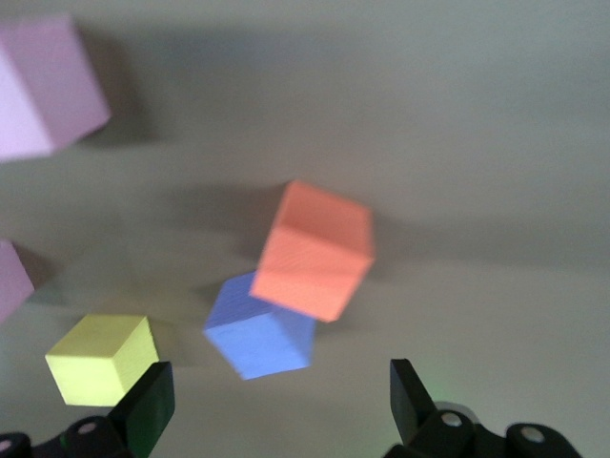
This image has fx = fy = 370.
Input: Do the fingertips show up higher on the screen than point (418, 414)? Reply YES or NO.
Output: YES
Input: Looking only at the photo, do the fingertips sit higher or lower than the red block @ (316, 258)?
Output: lower
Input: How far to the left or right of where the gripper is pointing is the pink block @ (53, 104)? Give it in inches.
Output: left 5.2 inches
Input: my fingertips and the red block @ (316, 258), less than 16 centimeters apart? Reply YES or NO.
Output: YES
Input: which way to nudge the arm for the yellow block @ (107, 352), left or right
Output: left
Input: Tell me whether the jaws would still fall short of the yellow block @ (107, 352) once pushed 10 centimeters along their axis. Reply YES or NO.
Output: YES
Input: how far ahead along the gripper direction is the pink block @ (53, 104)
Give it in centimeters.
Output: 5.8 centimeters
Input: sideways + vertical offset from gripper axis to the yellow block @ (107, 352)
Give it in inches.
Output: left 6.3 inches and down 2.4 inches
